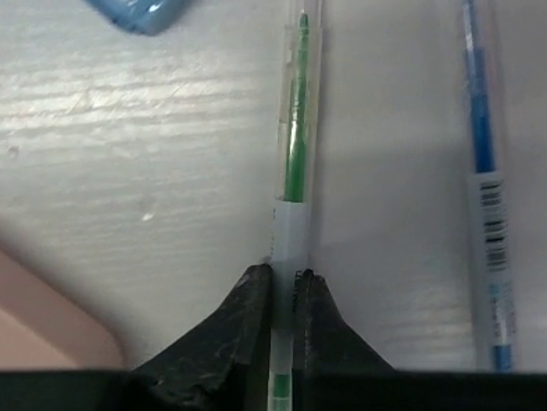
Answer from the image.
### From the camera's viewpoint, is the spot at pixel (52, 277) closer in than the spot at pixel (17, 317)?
No.

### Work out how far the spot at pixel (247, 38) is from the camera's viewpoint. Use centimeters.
14 cm.

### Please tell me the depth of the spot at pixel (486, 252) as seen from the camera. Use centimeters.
14 cm.

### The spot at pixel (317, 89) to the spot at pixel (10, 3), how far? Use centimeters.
8 cm.

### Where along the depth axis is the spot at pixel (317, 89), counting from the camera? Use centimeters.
14 cm.

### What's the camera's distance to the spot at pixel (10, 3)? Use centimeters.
14 cm.

